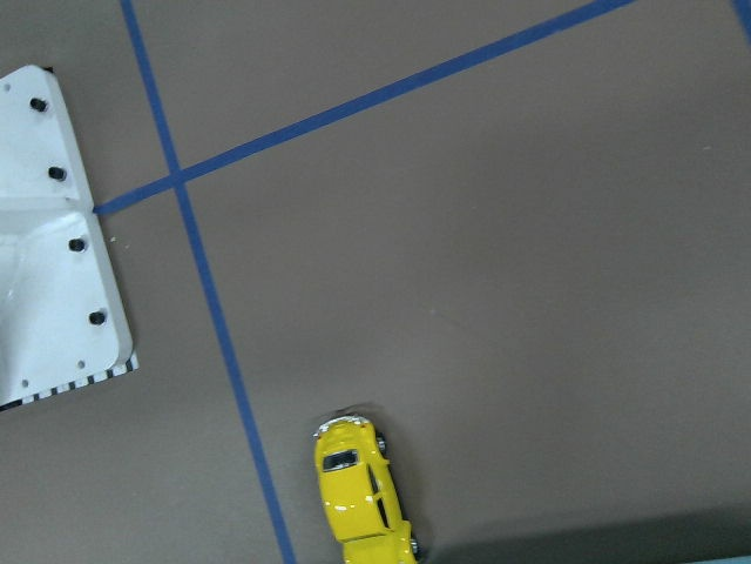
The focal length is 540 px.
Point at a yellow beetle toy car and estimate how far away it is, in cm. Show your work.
Pixel: (369, 523)
Edge pixels: (324, 507), (393, 484)
Apparent size = sqrt((393 - 324)^2 + (507 - 484)^2) = 73 px
True size: about 4.6 cm
Distance = focal length * true size / apparent size = 540 * 4.6 / 73 = 34.0 cm
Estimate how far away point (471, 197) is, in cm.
35.4
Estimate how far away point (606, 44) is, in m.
0.332
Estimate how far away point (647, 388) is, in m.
0.325
